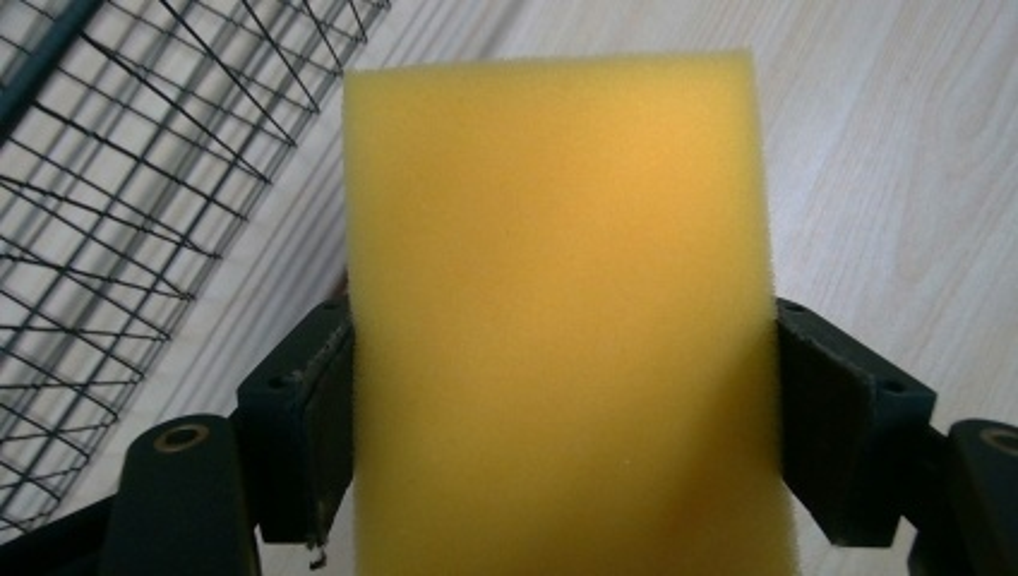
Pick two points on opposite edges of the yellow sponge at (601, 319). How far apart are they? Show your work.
Real size ~ 6.5 cm
Edges: (359, 329), (772, 313)
Size in pixels = sqrt((772 - 359)**2 + (329 - 313)**2) = 413 px
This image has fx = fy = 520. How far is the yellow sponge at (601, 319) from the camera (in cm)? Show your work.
Depth = focal length * real size / size in pixels = 520 * 6.5 / 413 = 8.2 cm
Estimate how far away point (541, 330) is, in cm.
8.0
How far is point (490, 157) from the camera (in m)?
0.081
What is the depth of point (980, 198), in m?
0.162
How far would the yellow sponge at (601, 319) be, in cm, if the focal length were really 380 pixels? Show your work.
Depth = focal length * real size / size in pixels = 380 * 6.5 / 413 = 6.0 cm
